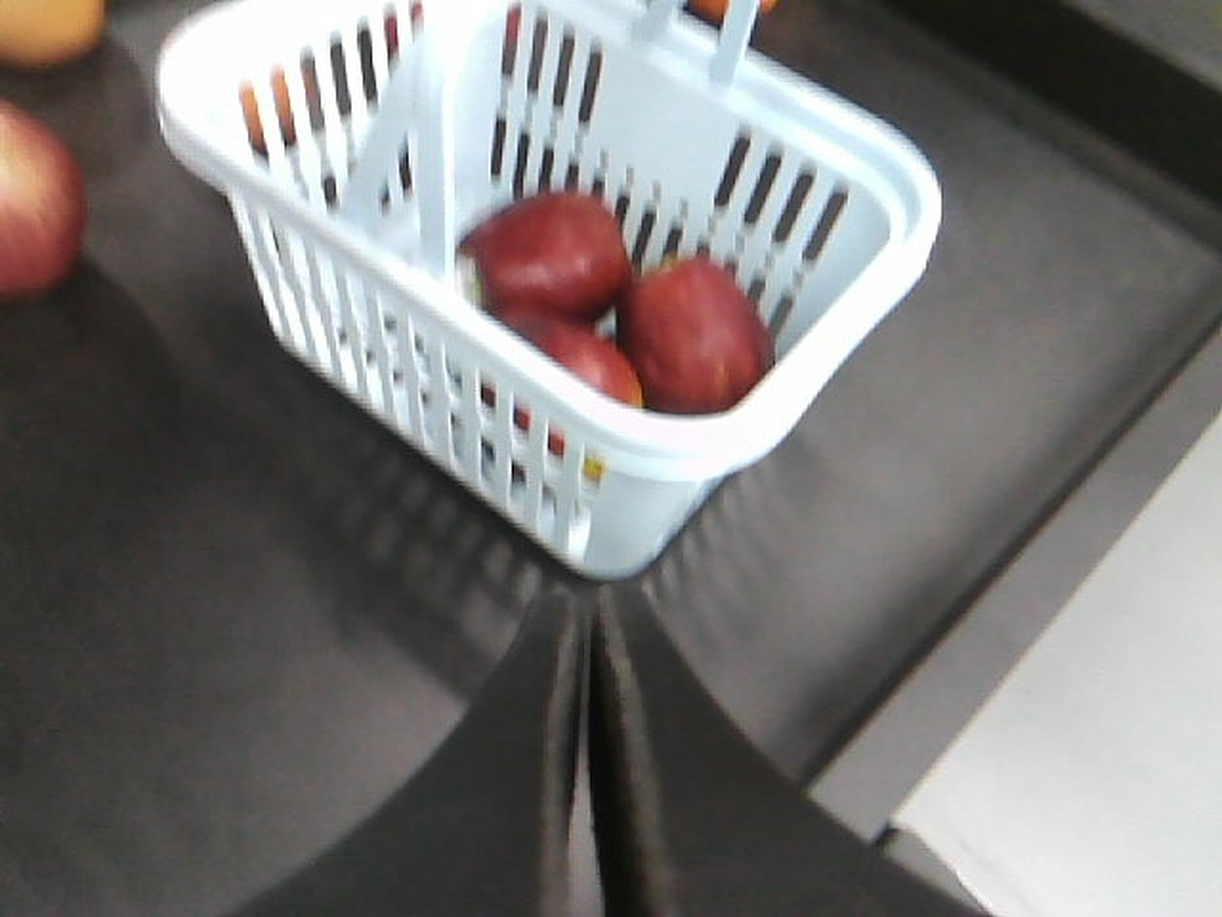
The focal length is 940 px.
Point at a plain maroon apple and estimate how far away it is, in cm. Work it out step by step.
Pixel: (694, 335)
Opposite edges: (634, 365), (754, 310)
Size in pixels = sqrt((754 - 634)**2 + (365 - 310)**2) = 132 px
True size ~ 6.0 cm
Depth = focal length * true size / size in pixels = 940 * 6.0 / 132 = 42.7 cm
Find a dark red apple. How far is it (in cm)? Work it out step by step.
Pixel: (548, 253)
Opposite edges: (481, 294), (619, 232)
Size in pixels = sqrt((619 - 481)**2 + (294 - 232)**2) = 151 px
True size ~ 7.5 cm
Depth = focal length * true size / size in pixels = 940 * 7.5 / 151 = 46.7 cm
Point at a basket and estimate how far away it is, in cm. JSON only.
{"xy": [825, 190], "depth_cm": 40.3}
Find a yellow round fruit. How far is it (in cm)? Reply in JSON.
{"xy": [44, 33], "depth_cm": 53.8}
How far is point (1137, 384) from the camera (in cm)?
53.3
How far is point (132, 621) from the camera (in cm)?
38.4
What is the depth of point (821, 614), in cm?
42.8
